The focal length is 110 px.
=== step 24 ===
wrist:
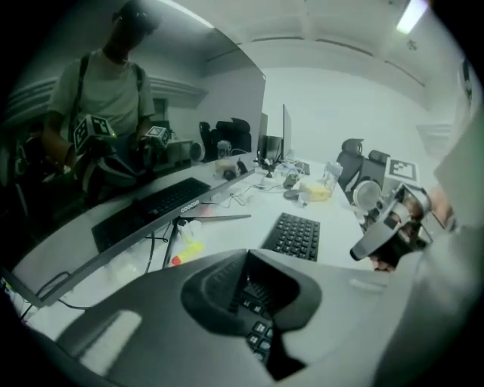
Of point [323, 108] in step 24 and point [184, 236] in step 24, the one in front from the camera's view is point [184, 236] in step 24.
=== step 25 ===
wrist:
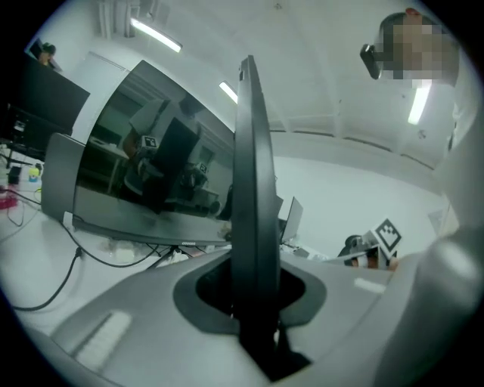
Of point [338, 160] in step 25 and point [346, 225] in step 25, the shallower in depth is point [346, 225] in step 25.
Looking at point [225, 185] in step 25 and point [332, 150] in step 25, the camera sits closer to point [225, 185] in step 25.
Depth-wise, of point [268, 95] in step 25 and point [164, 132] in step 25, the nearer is point [164, 132] in step 25.
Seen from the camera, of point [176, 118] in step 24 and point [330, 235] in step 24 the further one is point [330, 235] in step 24.
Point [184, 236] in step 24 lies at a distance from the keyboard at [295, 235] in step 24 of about 27.7 cm.
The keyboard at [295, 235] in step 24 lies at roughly 27.4 cm from the camera.
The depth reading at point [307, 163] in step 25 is 262.3 cm.
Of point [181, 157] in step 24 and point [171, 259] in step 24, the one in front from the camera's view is point [181, 157] in step 24.
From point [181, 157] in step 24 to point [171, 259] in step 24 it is 21.3 cm.
